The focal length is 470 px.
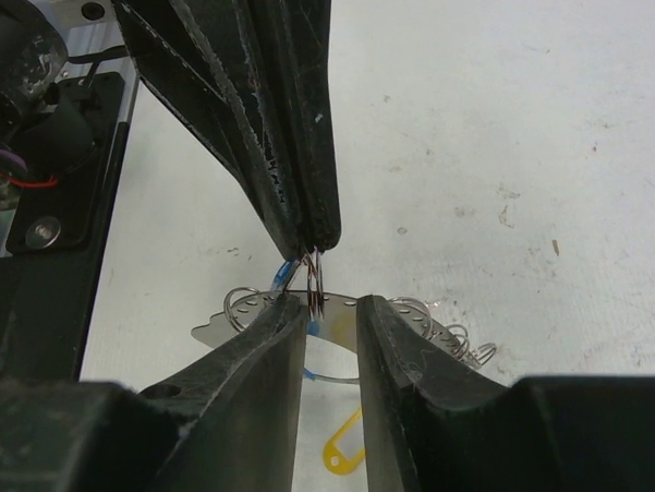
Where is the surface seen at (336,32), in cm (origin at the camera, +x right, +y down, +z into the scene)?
(0.9, -21.6, 47.7)

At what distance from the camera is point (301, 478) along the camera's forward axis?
28.5cm

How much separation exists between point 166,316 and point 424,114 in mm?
269

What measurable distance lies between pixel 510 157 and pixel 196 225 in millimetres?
259

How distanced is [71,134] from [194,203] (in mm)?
120

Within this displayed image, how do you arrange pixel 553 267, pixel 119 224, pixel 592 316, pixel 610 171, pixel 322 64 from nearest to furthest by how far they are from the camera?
pixel 322 64 → pixel 592 316 → pixel 553 267 → pixel 610 171 → pixel 119 224

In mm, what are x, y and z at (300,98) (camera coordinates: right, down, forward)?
(-6, -31, 101)

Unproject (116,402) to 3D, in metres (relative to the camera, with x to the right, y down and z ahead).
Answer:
(-0.017, 0.012, 0.038)

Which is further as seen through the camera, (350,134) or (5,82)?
(350,134)

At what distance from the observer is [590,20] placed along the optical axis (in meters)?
0.437

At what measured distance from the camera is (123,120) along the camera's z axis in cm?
45.8

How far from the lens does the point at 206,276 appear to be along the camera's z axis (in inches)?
14.30

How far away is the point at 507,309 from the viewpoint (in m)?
0.316

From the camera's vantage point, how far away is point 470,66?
1.408ft

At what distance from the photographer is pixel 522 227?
344 mm

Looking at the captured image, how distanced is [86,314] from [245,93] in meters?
0.323

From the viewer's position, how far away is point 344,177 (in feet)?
1.272

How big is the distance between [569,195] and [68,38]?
532 millimetres

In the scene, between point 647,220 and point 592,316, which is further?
point 647,220

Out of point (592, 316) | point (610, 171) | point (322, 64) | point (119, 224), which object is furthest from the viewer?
point (119, 224)

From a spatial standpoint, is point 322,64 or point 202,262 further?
point 202,262

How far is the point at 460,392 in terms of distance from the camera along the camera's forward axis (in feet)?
0.239

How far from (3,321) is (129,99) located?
23.4cm
